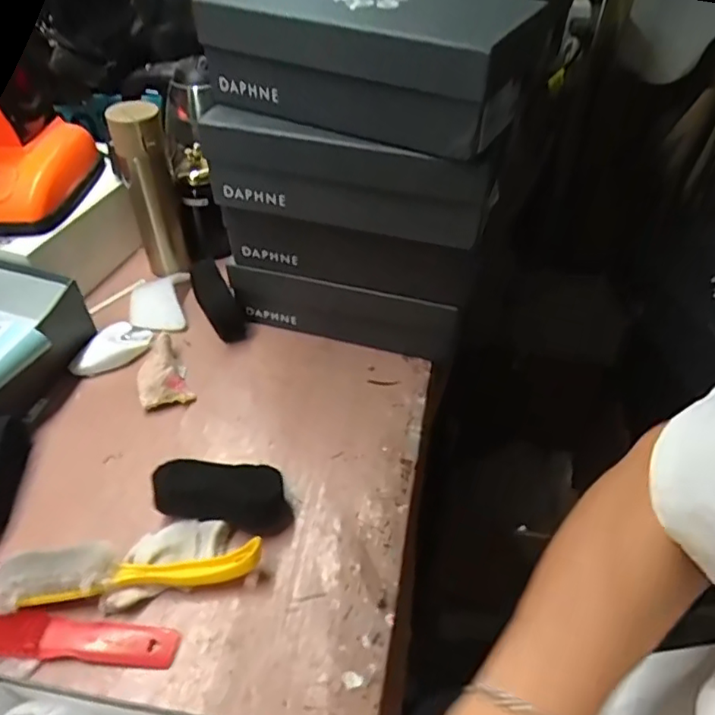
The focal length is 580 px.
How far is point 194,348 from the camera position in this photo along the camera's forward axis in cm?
75.3

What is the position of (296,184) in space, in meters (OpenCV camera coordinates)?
(-0.062, -0.176, 0.590)

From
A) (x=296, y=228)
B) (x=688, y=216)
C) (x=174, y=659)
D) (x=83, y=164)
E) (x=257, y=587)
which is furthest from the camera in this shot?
(x=688, y=216)

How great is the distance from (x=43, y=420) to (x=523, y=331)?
0.758 m

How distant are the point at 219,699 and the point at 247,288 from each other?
17.94 inches

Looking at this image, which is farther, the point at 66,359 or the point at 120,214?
the point at 120,214

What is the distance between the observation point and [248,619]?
1.682ft

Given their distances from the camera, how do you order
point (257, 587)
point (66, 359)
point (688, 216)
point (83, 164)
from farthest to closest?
point (688, 216), point (83, 164), point (66, 359), point (257, 587)

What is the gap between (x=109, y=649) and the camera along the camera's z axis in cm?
49.1

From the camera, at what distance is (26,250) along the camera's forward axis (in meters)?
0.724

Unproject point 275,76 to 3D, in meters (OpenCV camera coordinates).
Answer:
(-0.076, -0.263, 0.542)

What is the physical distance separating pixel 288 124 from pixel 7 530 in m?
0.486

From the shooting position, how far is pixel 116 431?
660 millimetres

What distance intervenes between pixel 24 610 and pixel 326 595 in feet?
0.849

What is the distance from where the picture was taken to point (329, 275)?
697 millimetres

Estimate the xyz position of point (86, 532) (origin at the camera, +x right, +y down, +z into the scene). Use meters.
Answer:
(-0.273, 0.176, 0.583)

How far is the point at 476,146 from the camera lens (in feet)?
1.673

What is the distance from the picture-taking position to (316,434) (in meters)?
0.658

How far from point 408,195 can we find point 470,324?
1.738ft

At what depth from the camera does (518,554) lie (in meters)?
0.871

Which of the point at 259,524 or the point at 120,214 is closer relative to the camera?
the point at 259,524

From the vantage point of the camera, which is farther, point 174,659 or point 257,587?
point 257,587

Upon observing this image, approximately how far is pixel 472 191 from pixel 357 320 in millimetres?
233
